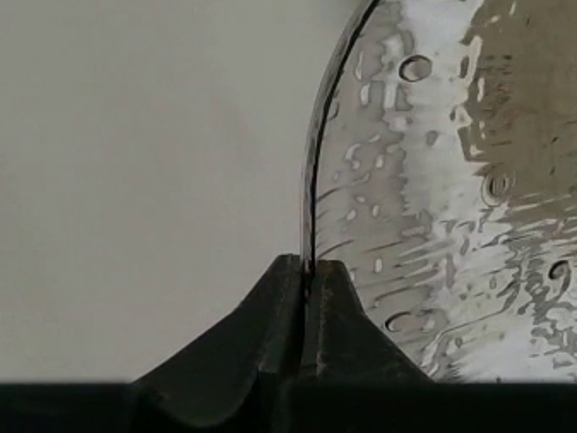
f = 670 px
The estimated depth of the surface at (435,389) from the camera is 3 cm.
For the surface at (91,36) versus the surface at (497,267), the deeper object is the surface at (91,36).
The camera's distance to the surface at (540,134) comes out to 17 cm.
